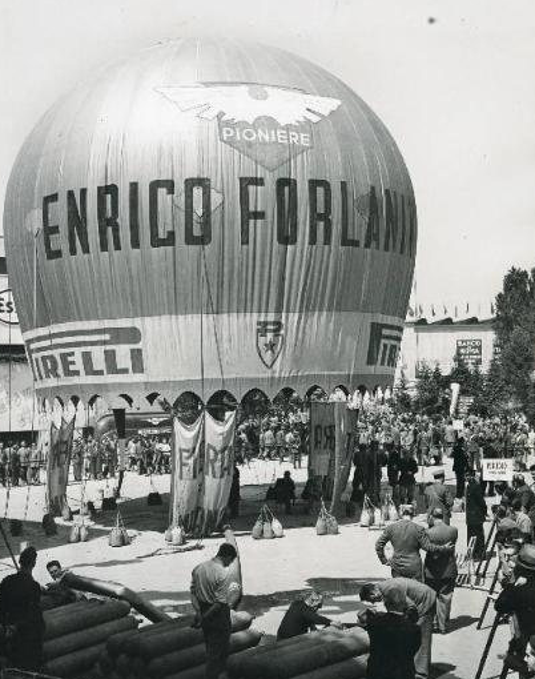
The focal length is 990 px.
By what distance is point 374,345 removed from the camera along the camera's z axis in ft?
89.3

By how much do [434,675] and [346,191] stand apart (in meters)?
15.9

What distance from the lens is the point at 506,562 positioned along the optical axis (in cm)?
1334

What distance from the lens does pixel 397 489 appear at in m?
28.6

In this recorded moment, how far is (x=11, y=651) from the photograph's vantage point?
10.4 m

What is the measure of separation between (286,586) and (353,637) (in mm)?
6625

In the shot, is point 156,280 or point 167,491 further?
point 167,491

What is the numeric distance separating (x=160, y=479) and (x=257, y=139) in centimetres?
1931

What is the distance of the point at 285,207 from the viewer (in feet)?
81.4

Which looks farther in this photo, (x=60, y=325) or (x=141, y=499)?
(x=141, y=499)

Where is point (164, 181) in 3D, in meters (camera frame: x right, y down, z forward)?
(-2.56, -3.91, 24.51)

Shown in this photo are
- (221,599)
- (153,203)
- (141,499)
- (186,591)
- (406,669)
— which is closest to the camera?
(406,669)

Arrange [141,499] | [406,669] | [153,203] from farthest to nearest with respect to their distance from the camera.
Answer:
[141,499] → [153,203] → [406,669]

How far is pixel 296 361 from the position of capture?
83.9ft

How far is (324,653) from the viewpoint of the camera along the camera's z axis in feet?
34.8

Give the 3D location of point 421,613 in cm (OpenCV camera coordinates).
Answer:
(164, 292, 1052)

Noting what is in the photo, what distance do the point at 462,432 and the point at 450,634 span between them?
127 ft

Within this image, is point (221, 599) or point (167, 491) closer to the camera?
point (221, 599)

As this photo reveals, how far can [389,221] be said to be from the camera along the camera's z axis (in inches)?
1053

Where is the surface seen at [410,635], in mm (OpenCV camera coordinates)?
(1230, 2545, 8482)

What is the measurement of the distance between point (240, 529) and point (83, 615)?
13.2m

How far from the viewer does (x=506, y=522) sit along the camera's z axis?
1485 cm

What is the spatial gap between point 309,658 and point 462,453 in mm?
19320
